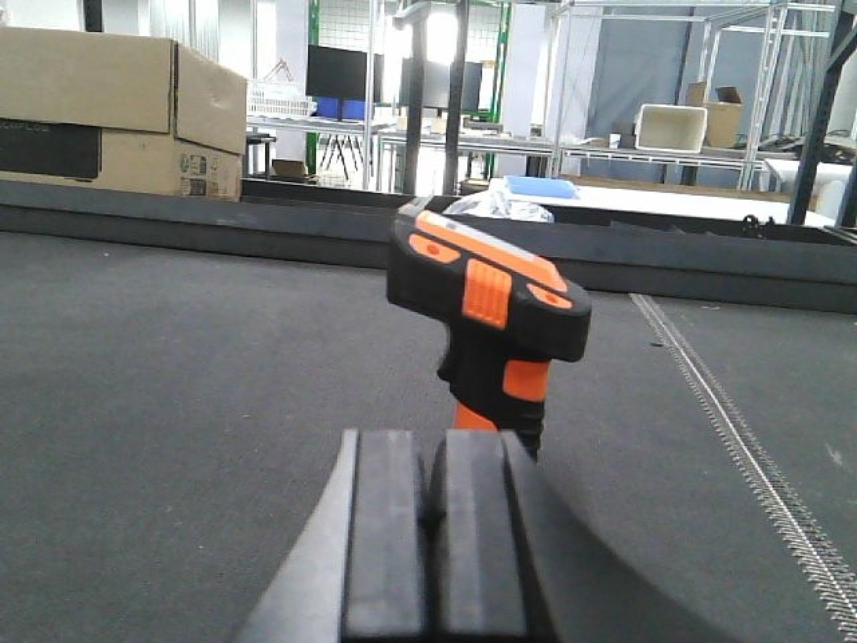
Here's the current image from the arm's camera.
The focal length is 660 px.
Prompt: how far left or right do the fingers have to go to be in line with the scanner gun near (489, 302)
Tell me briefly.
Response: Approximately 1.1 inches to the right.

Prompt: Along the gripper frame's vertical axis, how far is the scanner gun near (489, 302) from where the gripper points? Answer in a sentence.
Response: Shift 1.4 inches down.

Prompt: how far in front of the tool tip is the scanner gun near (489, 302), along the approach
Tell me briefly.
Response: About 7.0 inches along the axis.

